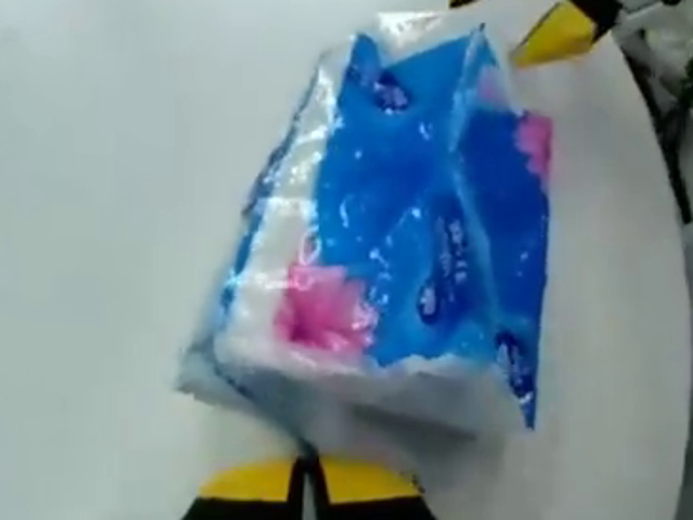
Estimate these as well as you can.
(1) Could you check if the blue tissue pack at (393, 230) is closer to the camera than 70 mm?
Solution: no
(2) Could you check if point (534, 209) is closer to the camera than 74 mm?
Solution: no
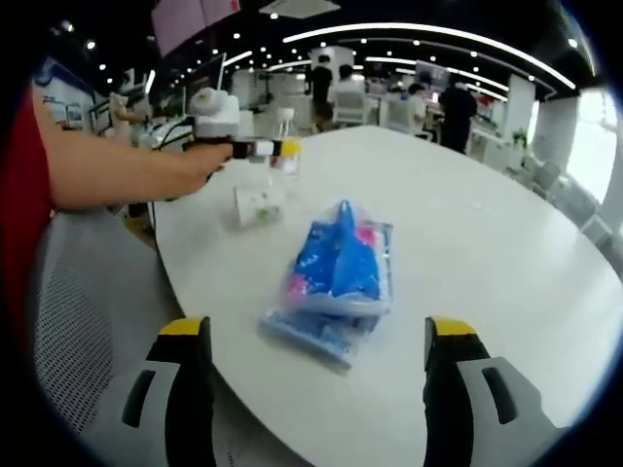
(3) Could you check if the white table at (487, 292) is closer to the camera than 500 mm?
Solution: yes
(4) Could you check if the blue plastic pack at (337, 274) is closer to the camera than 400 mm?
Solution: yes
